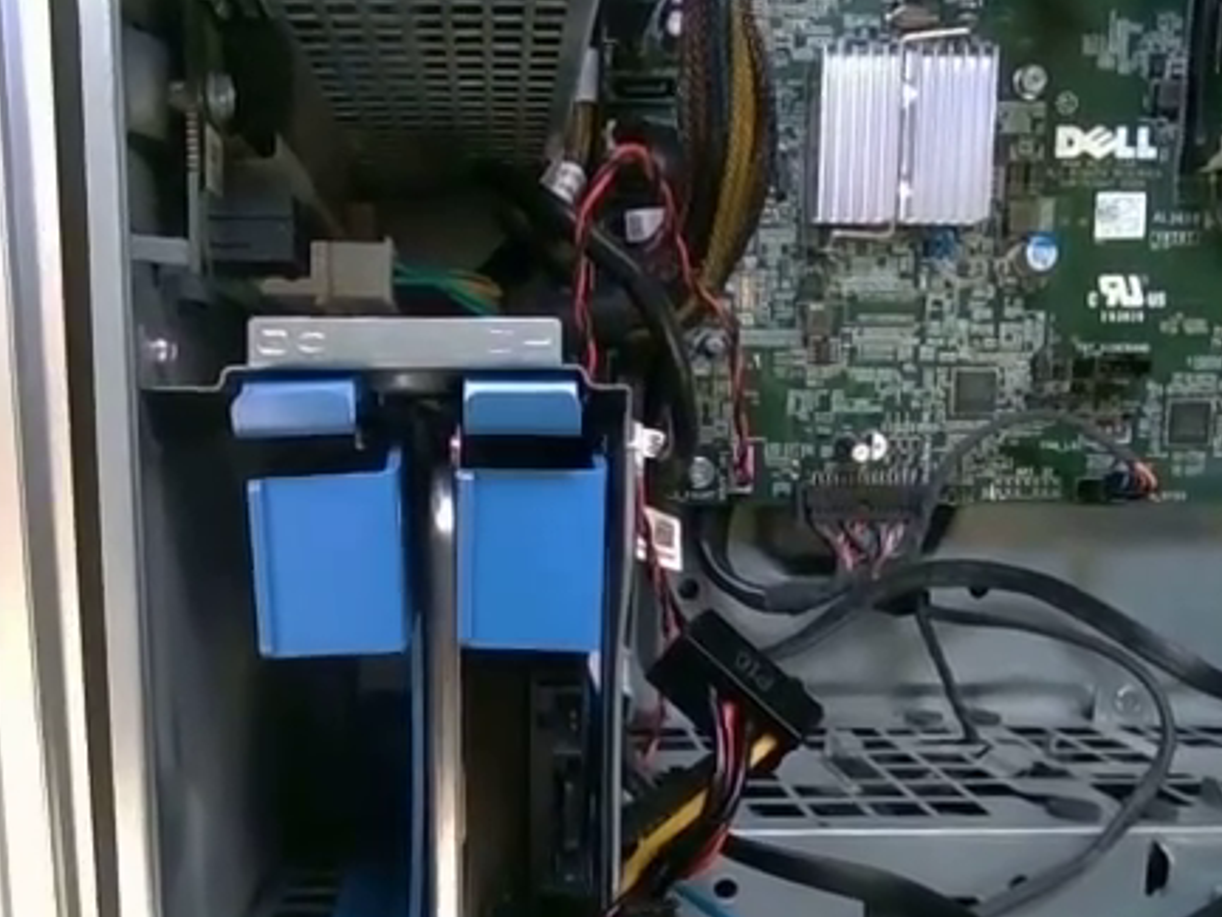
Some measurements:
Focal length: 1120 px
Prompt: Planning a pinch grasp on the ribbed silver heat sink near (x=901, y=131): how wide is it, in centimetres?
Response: roughly 4.7 cm

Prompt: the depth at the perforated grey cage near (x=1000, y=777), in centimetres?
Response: roughly 26.2 cm

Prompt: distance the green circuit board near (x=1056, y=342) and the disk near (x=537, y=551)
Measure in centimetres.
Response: roughly 20.2 cm

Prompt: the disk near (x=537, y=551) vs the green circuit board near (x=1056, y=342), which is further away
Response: the green circuit board

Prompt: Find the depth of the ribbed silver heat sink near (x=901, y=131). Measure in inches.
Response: roughly 10.9 in

